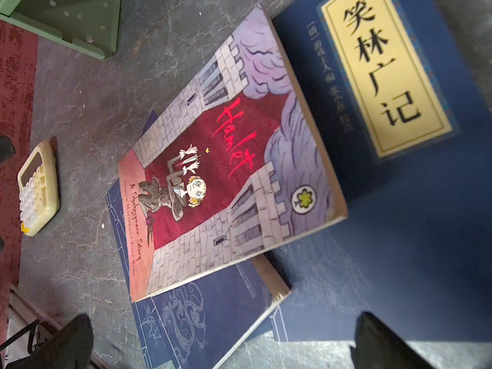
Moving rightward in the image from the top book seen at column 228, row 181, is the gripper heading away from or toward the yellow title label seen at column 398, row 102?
toward
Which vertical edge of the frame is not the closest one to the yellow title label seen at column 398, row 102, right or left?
left
